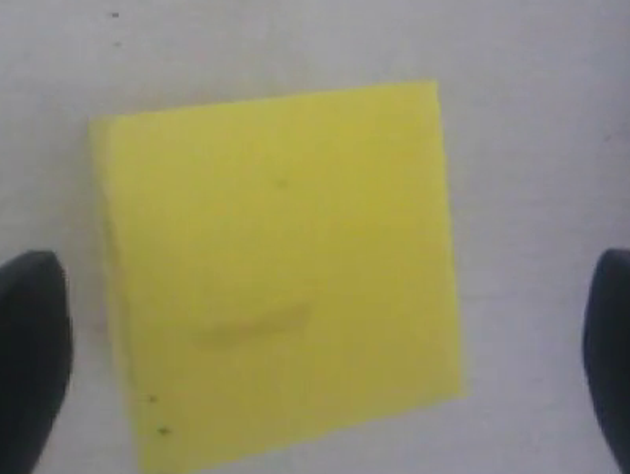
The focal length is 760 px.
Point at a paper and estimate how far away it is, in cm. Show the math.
Location: (279, 249)
Endpoints: (262, 99), (300, 440)
Size in the image = √((300 - 262)² + (440 - 99)²) = 343 px
True size ≈ 5.7 cm
Depth = focal length × true size / size in the image = 760 × 5.7 / 343 = 12.6 cm
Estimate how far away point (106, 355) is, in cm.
17.8
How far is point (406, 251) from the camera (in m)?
0.14
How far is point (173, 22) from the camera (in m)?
0.18
